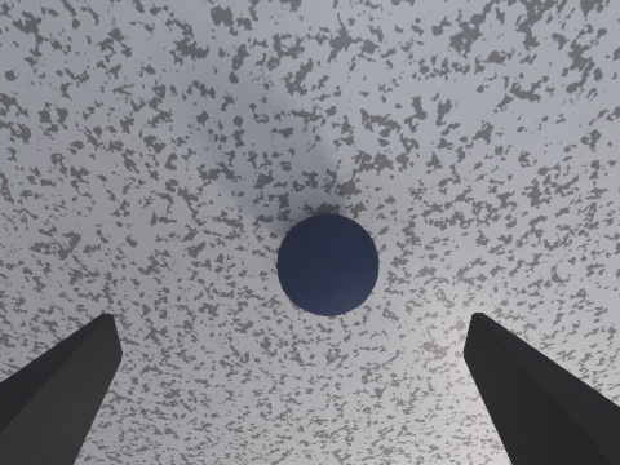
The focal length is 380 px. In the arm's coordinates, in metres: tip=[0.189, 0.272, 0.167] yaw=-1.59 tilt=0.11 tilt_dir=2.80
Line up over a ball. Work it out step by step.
Ball: pixel (327, 265)
Where the gripper would land: (302, 149)
Gap right in the image ~ 0.015 m
Gap up in the image ~ -0.048 m
Image right, in the arm's axes = (cos(yaw), sin(yaw)) = (cos(-1.59), sin(-1.59)) = (-0.019, -1.000)
Image up, in the arm's axes = (-sin(yaw), cos(yaw)) = (1.000, -0.019)
Move = gap right * image right + gap up * image up = 0.015 * (-0.019, -1.000) + (-0.048) * (1.000, -0.019) = (-0.048, -0.014) m
New position = tip + move = (0.189, 0.272) + (-0.048, -0.014) = (0.141, 0.258) m
Length of the move = sqrt((-0.048)**2 + (-0.014)**2) = 0.050 m
Lined up before moving (within 0.02 m)? 0.050 >= 0.02, so no
